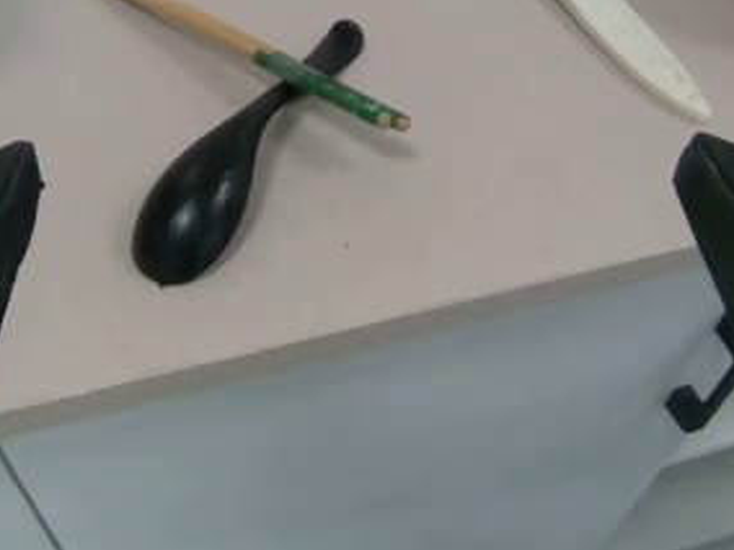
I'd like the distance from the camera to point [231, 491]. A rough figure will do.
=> I'd say 0.40 m.
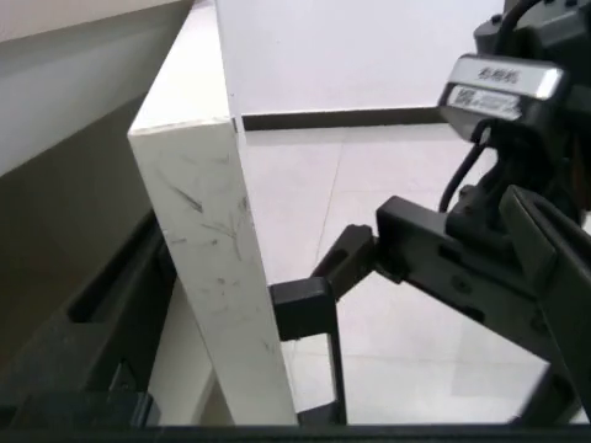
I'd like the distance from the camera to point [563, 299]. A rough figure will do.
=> I'd say 0.09 m.
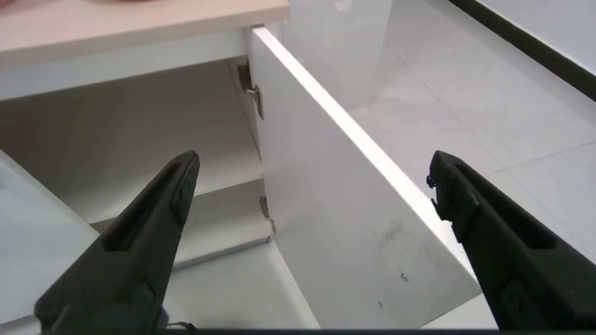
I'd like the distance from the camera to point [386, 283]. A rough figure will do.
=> I'd say 0.31 m.
